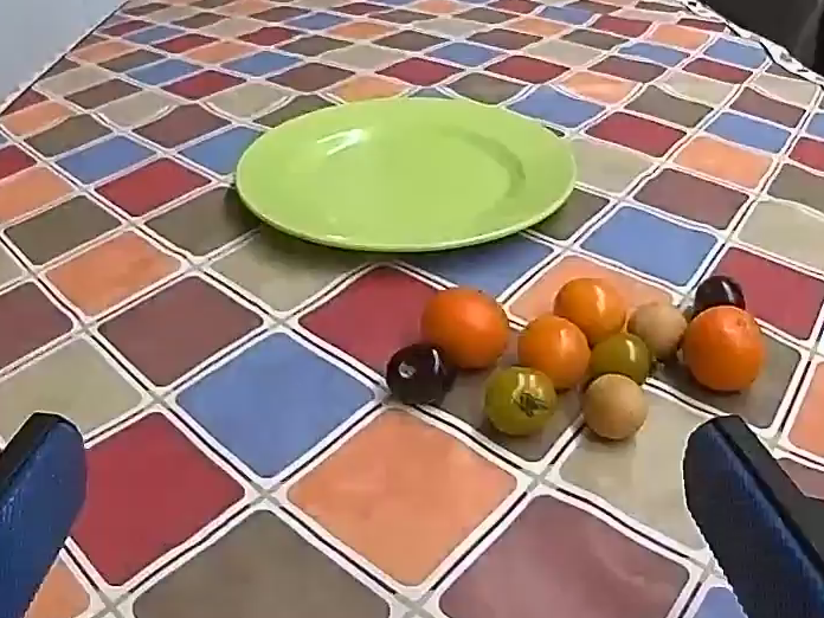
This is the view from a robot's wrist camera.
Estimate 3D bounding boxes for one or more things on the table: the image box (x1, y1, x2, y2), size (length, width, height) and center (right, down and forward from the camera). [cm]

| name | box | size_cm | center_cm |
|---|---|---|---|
| green fruit | [483, 365, 558, 437] | [2.8, 1.9, 2.5] | [4.4, 4.2, 29.7] |
| dark purple fruit | [386, 342, 455, 404] | [2.5, 1.5, 2.4] | [0.3, 3.1, 31.4] |

